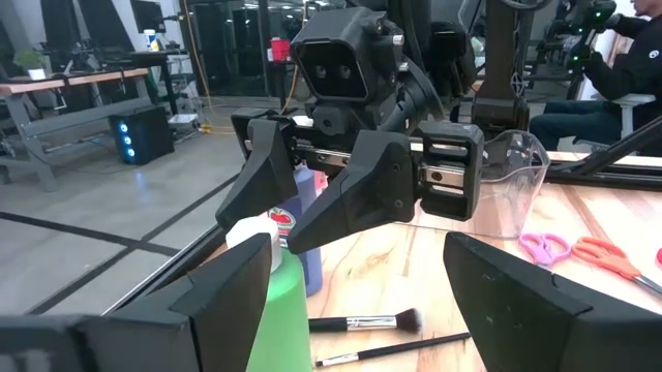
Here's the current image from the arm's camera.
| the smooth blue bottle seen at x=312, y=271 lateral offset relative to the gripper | 3.2 cm to the left. |
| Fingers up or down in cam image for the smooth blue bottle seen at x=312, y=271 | Down. |
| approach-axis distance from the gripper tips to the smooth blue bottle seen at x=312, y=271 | 20.2 cm. |
